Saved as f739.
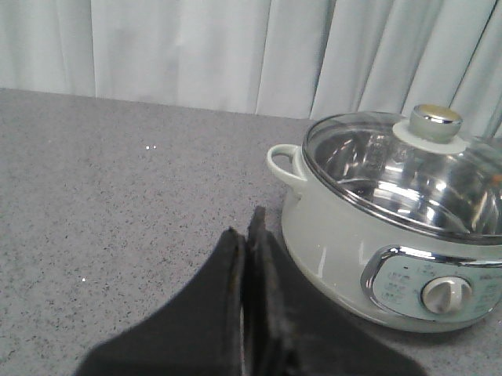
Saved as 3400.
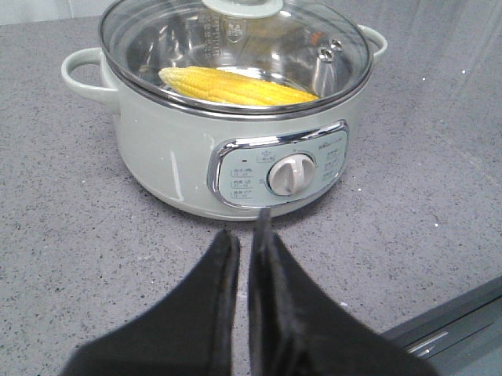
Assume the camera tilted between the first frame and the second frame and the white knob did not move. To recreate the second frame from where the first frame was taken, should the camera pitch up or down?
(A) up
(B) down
B
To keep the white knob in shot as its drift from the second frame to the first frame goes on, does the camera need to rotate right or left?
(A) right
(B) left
A
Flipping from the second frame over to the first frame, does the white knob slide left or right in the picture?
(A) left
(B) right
B
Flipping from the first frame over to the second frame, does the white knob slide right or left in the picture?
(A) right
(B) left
B
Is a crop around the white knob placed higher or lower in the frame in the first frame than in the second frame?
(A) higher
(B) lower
B
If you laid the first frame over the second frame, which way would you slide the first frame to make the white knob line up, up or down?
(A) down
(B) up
B
